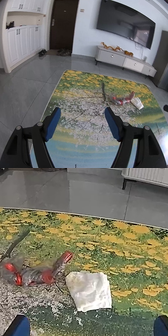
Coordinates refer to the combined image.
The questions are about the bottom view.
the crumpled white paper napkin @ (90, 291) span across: 6.0 cm
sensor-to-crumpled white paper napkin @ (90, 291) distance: 27.4 cm
